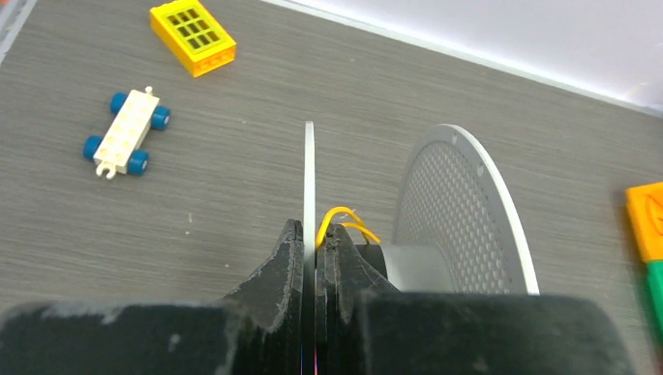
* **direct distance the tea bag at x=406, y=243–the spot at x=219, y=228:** No tea bag in this image
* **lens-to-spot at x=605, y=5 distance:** 0.65 m
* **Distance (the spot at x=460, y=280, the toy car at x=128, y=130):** 0.40 m
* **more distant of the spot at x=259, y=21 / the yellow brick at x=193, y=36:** The spot at x=259, y=21
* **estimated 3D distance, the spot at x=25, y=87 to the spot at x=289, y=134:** 0.31 m
